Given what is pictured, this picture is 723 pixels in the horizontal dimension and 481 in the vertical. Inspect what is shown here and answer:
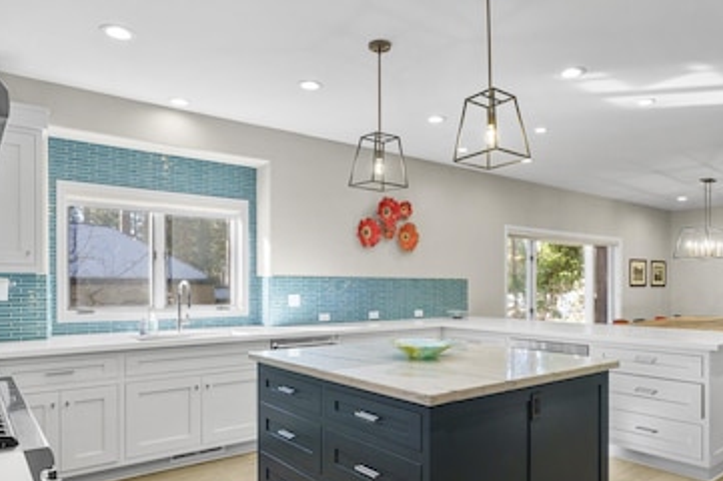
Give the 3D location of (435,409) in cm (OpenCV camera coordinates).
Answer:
(27, 60, 189)

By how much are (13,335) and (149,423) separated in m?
1.03

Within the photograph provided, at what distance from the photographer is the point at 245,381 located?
400 cm

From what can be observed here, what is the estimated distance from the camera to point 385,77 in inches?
147

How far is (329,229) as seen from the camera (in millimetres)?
5138

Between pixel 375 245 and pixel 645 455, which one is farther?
pixel 375 245

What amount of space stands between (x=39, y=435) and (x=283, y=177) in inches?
145

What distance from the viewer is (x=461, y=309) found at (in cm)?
611

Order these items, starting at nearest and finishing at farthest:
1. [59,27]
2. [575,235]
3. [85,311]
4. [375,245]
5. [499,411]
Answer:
1. [499,411]
2. [59,27]
3. [85,311]
4. [375,245]
5. [575,235]

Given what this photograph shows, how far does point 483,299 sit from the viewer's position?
20.8 ft

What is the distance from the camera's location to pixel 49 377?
3271mm

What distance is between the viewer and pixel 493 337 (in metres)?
4.64

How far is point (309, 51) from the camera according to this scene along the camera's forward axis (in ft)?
11.0

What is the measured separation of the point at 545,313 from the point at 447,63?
493 centimetres

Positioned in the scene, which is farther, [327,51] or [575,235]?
[575,235]

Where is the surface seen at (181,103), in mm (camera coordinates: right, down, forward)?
(-1290, -968, 4239)

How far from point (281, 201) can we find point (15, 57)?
206cm

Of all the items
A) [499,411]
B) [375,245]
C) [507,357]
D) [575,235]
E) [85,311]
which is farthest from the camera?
[575,235]

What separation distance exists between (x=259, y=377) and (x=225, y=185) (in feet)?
7.61

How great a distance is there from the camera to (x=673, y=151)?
216 inches

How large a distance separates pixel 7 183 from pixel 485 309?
15.4 feet

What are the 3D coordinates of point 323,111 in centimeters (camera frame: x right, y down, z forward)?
(-28, -97, 442)

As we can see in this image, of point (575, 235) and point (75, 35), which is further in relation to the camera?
point (575, 235)
